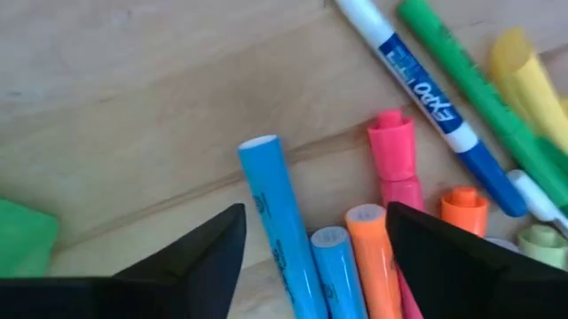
Operator: lateral offset of the orange marker @ (464,205) from the gripper fingers? Tell me briefly.
Robot: 7.3 cm to the right to line up with the orange marker @ (464,205).
Operator: Give the distance from the end effector fingertips to the blue marker @ (364,14). Tell me briefly.
Robot: Around 7.8 cm, I'd say.
Operator: Check the distance from my fingertips to the blue highlighter @ (332,248). Tell me briefly.
Robot: 2.4 cm in a straight line.
Operator: Determine the axial distance between the fingertips and the orange marker @ (464,205). Tell me briefly.
Robot: Around 2.2 cm forward.
